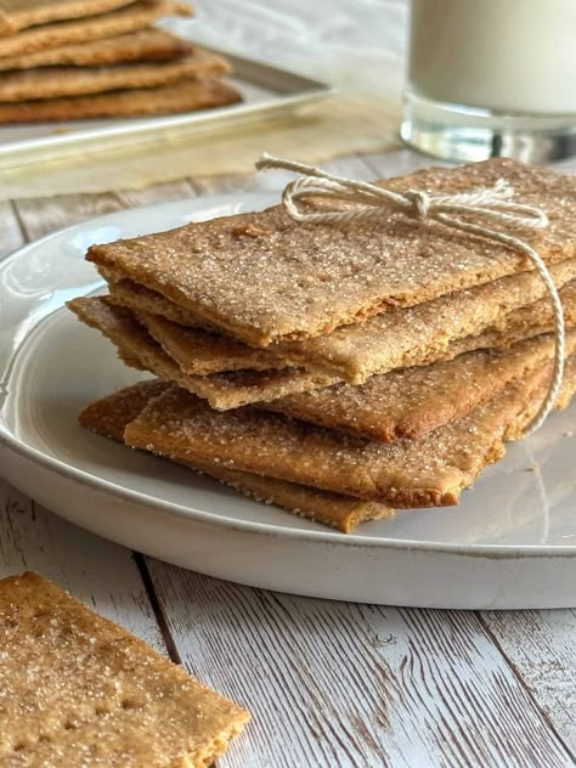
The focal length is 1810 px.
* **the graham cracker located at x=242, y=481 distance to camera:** 0.36 metres
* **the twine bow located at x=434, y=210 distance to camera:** 0.40 metres
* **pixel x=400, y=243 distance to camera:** 0.39 metres
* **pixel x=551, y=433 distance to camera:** 0.40 metres
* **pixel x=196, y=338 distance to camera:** 0.37 metres
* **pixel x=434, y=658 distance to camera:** 0.34 metres
